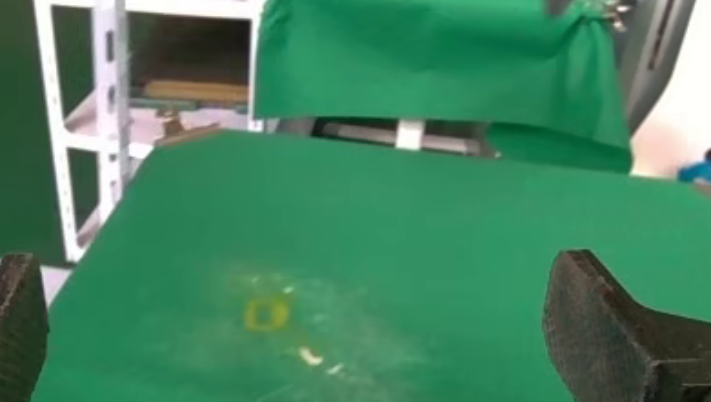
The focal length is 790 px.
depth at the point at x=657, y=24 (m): 1.633
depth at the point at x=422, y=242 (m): 0.677
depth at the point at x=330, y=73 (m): 1.263
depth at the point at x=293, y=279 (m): 0.612
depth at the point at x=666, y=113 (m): 1.766
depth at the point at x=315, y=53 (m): 1.244
